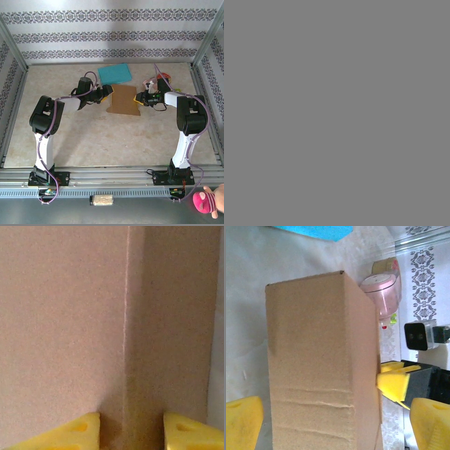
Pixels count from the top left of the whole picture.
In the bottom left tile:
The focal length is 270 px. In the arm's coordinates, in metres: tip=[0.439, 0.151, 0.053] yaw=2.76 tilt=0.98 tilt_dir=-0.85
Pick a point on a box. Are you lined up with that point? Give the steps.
Box: at (82, 289)
Going straight down, the gripper lands at: (131, 428)
Offset right in the image ~ -0.008 m
Offset up in the image ~ 0.047 m
Image right, in the arm's axes = (cos(yaw), sin(yaw)) = (cos(2.76), sin(2.76)) = (-0.928, 0.372)
Image up, in the arm's axes = (-sin(yaw), cos(yaw)) = (-0.372, -0.928)
Move = offset right * image right + offset up * image up = -0.008 * (-0.928, 0.372) + 0.047 * (-0.372, -0.928) = (-0.010, -0.047) m
Goal = tip + move = (0.439, 0.151) + (-0.010, -0.047) = (0.429, 0.104) m
Length of the move = sqrt((-0.010)**2 + (-0.047)**2) = 0.048 m
Lined up (within 0.02 m)? 0.048 >= 0.02, so no
